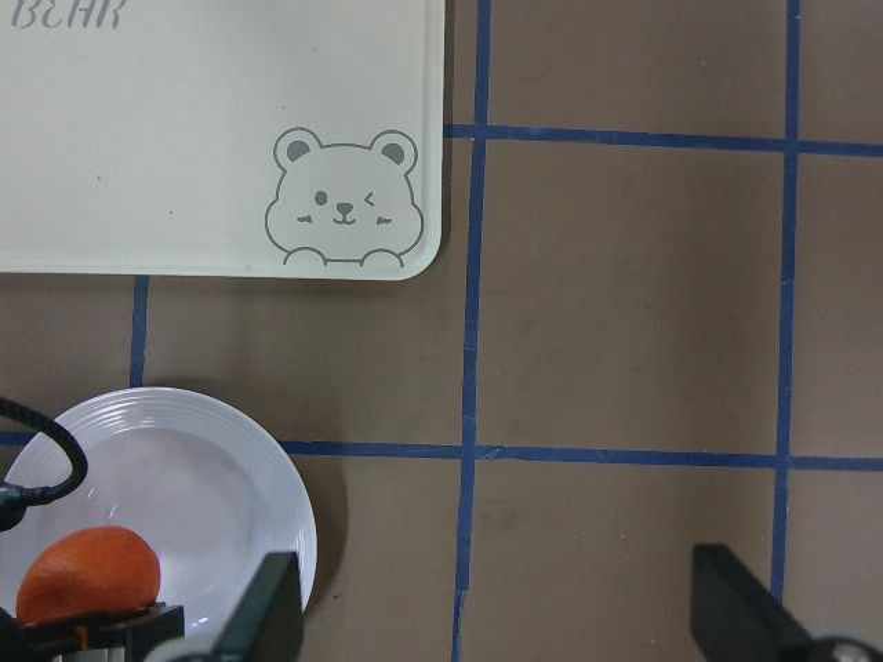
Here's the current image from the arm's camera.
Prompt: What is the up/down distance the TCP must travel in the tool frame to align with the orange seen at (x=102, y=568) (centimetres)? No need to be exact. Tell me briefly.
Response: A correction of 10 cm down.

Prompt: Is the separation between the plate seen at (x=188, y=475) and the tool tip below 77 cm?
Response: Yes.

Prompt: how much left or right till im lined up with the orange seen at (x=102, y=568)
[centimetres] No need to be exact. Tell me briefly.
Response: Just about 21 cm to the left.

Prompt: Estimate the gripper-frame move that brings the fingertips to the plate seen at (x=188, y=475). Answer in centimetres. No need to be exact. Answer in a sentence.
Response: Go 20 cm to the left, 8 cm down and 30 cm forward.

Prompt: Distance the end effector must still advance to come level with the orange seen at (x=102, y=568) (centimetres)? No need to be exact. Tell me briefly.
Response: 19 cm forward.

